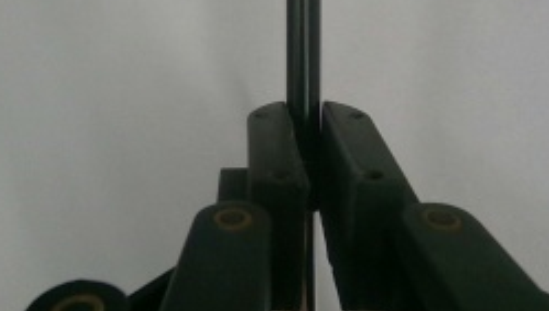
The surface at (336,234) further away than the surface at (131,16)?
No.
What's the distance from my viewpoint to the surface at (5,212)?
The depth is 17.0cm.
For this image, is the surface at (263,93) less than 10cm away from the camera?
No.
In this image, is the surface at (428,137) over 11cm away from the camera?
Yes.
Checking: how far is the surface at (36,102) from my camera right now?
Around 17.2cm.
